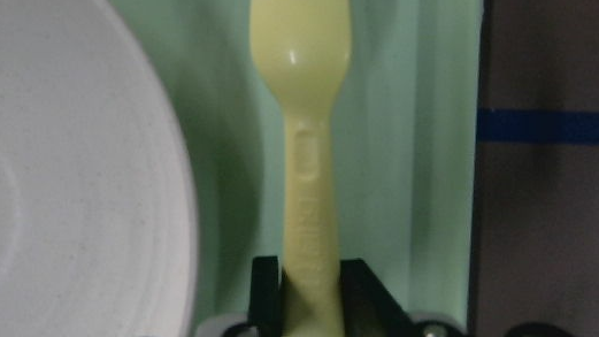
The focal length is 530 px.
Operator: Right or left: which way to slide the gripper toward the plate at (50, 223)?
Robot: left
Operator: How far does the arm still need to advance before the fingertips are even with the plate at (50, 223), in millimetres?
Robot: 7 mm
